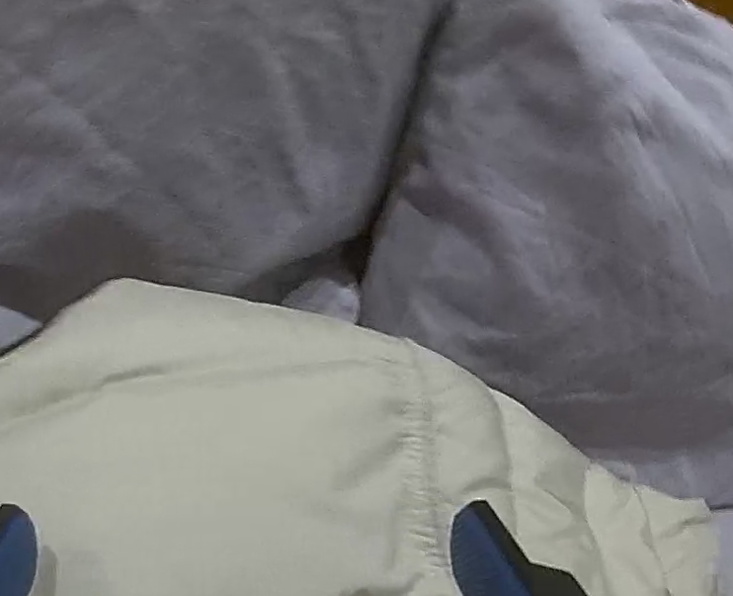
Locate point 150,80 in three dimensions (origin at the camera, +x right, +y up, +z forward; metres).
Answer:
(-0.076, 0.082, 0.205)

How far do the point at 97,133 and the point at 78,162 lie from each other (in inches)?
0.52

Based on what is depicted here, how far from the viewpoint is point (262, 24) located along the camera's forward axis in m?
0.22

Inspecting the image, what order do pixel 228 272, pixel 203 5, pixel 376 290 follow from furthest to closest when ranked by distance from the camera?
pixel 376 290 > pixel 228 272 > pixel 203 5

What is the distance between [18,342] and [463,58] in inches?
9.92

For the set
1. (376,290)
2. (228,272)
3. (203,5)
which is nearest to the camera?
(203,5)

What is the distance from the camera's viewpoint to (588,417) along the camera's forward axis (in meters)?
0.35

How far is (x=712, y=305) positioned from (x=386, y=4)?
0.24m

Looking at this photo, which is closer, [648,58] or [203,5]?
[203,5]

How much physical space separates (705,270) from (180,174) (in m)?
0.28

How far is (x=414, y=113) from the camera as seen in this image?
1.039 feet

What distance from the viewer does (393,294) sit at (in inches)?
13.32

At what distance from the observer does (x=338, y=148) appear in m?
0.28

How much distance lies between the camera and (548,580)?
0.281 feet

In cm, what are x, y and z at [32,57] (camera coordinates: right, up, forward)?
(-11.3, 8.9, 18.1)

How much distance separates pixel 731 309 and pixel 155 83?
335mm

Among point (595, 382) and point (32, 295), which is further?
point (595, 382)

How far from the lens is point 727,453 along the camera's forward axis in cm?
40.5

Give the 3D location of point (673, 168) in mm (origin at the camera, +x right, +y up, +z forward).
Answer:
(166, 71, 292)

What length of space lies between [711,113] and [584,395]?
18.4 centimetres

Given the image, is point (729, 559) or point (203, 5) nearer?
point (203, 5)

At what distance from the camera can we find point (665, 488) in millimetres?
394

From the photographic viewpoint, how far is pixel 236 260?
0.27 m
